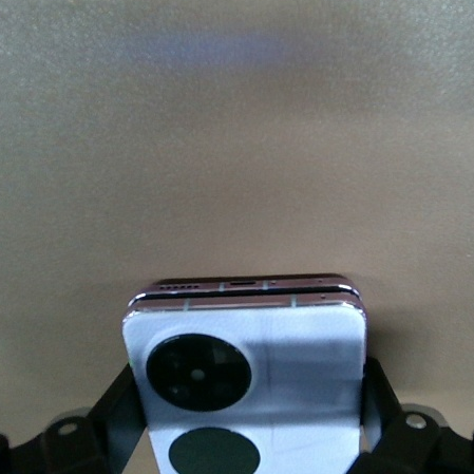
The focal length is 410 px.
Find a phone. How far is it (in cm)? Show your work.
Pixel: (248, 380)
Edge pixels: (134, 374), (362, 374)
Apparent span = 362 - 134 = 228 px
True span ~ 7.1 cm
Distance from the camera = focal length * true span / apparent span = 410 * 7.1 / 228 = 12.8 cm
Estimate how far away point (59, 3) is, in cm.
10.0
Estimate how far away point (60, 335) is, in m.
0.142
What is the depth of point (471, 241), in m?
0.124
